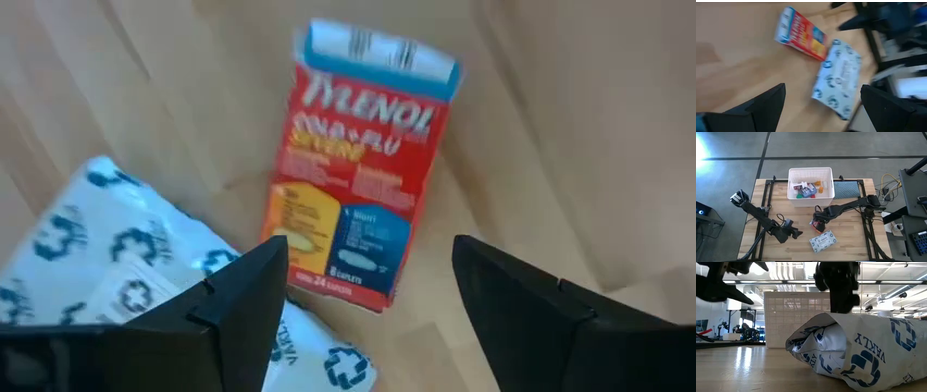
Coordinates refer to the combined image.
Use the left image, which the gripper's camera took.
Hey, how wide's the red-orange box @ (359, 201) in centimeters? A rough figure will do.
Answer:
roughly 8 centimetres
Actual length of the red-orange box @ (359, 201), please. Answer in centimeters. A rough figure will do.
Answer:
roughly 14 centimetres
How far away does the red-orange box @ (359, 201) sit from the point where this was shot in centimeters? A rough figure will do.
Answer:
roughly 18 centimetres
